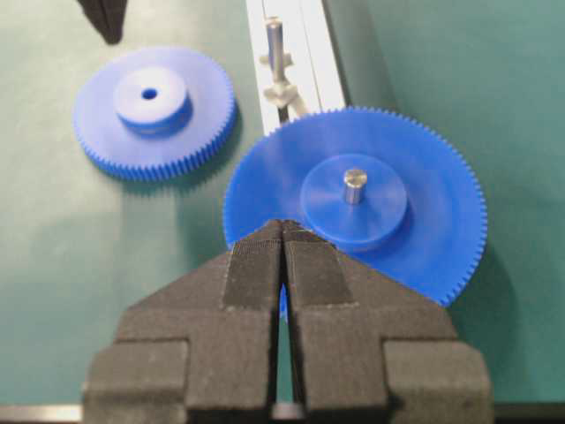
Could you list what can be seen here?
Two gears, metal shafts, a pale metal rail, dark gripper fingers
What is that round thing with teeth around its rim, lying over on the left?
A plastic gear
Point (x=103, y=140) — depth in mm?
412mm
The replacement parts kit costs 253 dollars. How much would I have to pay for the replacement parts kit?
253 dollars
How far is point (x=231, y=324) from where the picture was taken in mm?
90mm
Judging from the image, how far is point (x=103, y=140) from the small gear seen at (x=154, y=109) in mm?
43mm
Does the shaft seen at (x=274, y=40) lie beyond 700mm of the camera? Write 1 for yes and 0 for no.
0
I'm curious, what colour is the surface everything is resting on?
The surface is a dark teal green.
